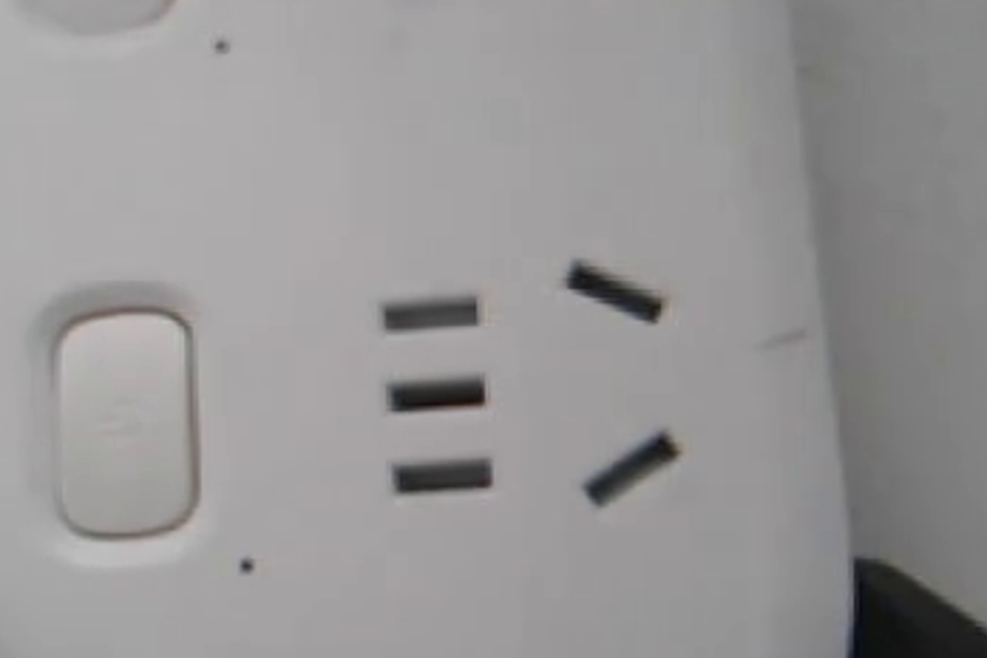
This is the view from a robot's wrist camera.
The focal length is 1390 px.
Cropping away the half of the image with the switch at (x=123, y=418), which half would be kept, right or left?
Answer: right
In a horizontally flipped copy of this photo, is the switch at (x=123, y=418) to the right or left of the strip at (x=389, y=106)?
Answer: right
